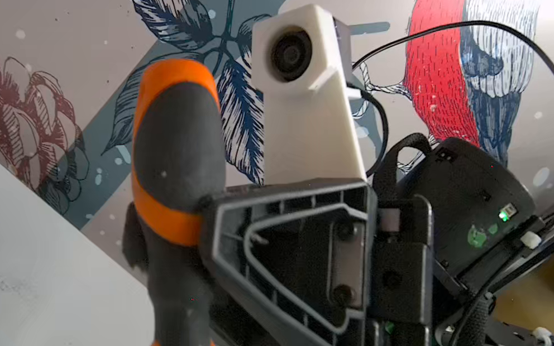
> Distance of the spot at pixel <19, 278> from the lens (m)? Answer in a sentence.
It's 0.314 meters away.
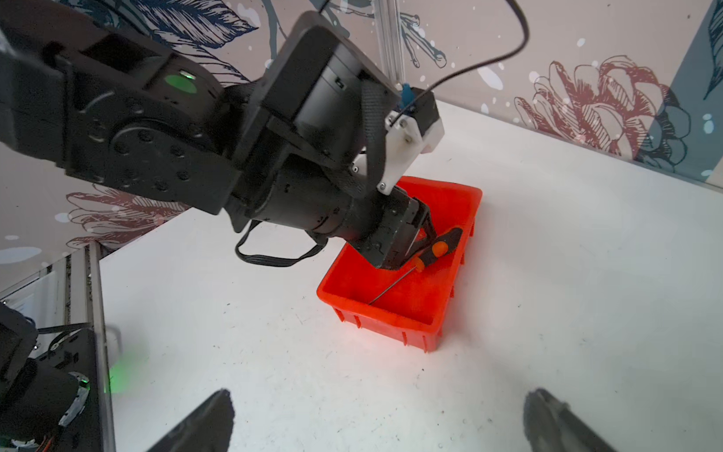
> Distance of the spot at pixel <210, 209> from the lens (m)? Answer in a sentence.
It's 0.181 meters away.
